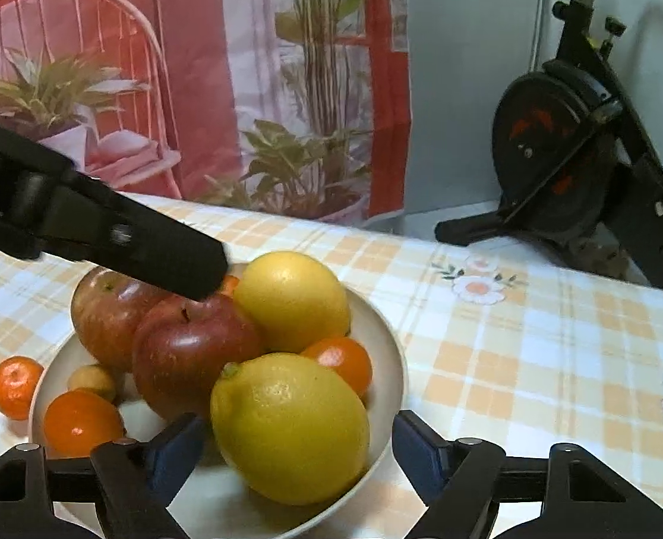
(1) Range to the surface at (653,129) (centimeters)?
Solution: Somewhere near 96.8 cm.
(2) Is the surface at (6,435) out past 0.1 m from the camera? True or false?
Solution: True.
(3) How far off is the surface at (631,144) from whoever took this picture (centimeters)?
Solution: Roughly 82.4 cm from the viewpoint.
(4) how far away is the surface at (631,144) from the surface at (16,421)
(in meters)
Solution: Around 1.149 m, point to point.
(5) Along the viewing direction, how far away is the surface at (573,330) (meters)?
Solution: About 0.261 m.
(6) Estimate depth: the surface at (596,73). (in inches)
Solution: Around 33.9 in.
